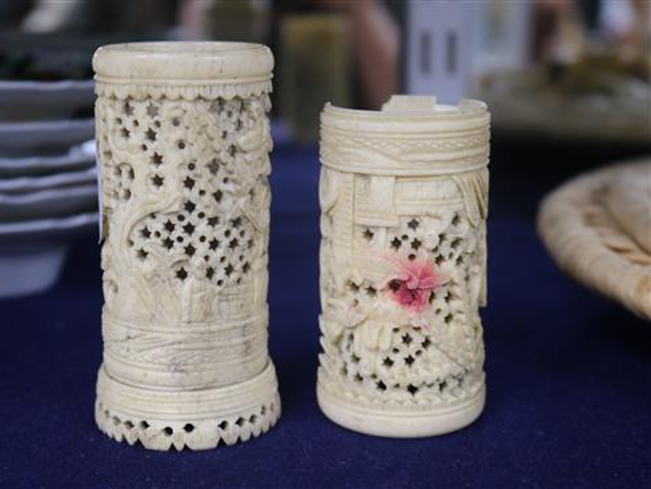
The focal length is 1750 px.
Operator: Measure how far pixel (77, 345) and the carved base rim seen at (181, 428) are from each other. Give it in metres. Answer in a sentence.
Robot: Pixel (77, 345) and the carved base rim seen at (181, 428) are 0.112 m apart.
Operator: Measure how far pixel (91, 335) and pixel (191, 309) are from each other. Give it in metres. Answer in a sentence.
Robot: Pixel (91, 335) and pixel (191, 309) are 0.122 m apart.
Operator: Is pixel (77, 345) or is the carved base rim seen at (181, 428) the farther one from the camera? Answer in a sentence.
Robot: Looking at pixel (77, 345) and the carved base rim seen at (181, 428), the one further back is pixel (77, 345).
Operator: Could you estimate how far pixel (213, 392) is from the camera? Give it in metres. Answer in a sentence.
Robot: From the lens, pixel (213, 392) is about 0.543 m away.
Operator: Compute the depth of pixel (191, 309) in camera coordinates. Give it in metres. Answer in a sentence.
Robot: In this image, the depth of pixel (191, 309) is roughly 0.538 m.
Operator: How far back from the lens is pixel (91, 335)? Give it in metres. Answer in a sentence.
Robot: Pixel (91, 335) has a depth from the camera of 0.652 m.
